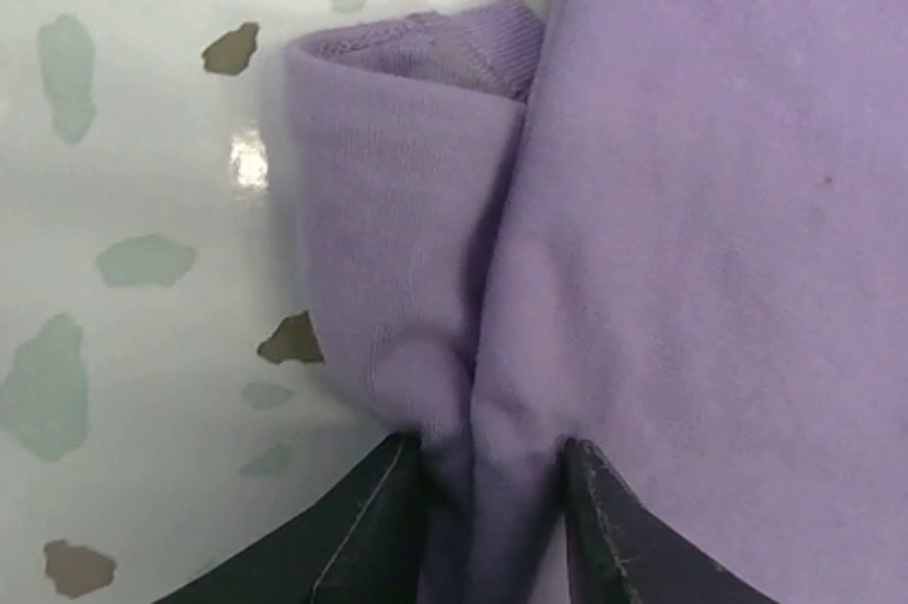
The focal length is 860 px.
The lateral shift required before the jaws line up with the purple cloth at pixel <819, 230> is 7 centimeters right.
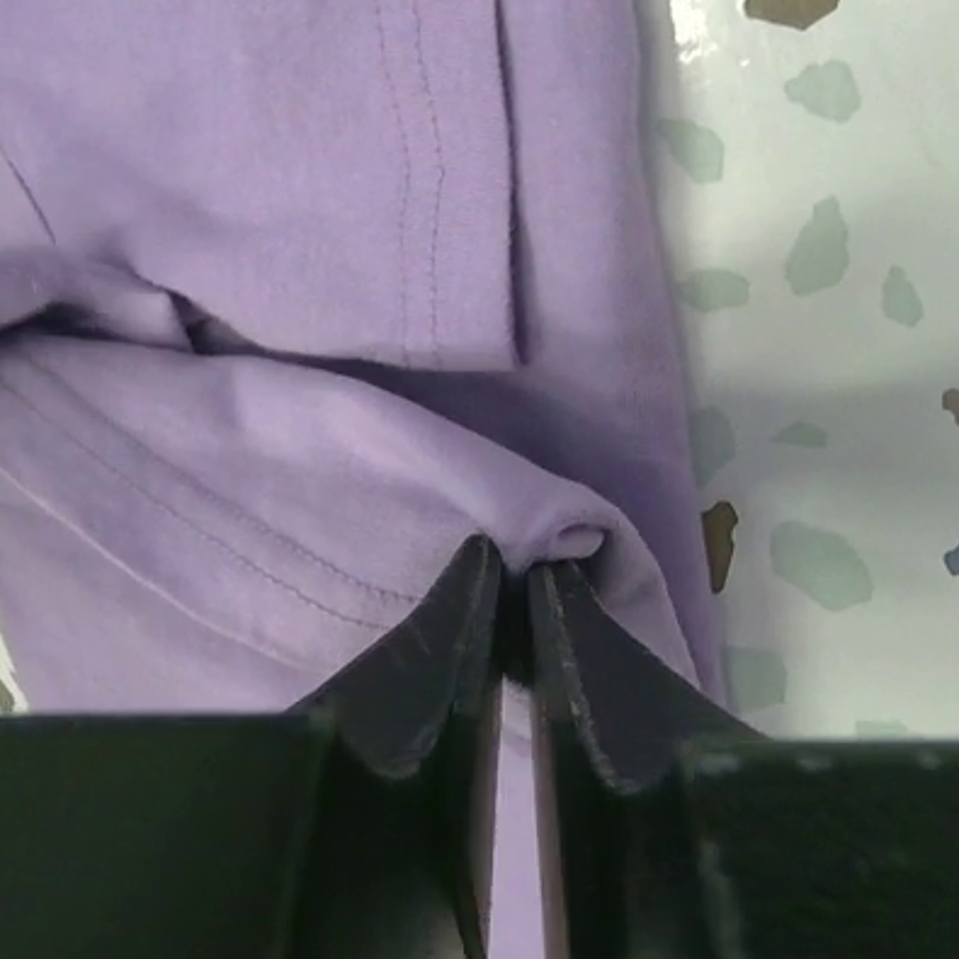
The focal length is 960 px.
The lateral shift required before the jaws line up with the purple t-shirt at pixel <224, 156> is 5 centimeters left.
